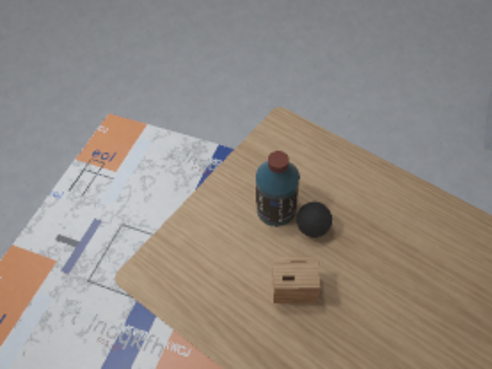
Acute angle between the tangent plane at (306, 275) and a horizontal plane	0°
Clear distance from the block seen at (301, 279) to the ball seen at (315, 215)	5.0cm
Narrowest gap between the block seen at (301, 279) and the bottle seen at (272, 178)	8.1cm
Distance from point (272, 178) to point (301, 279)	14.7cm
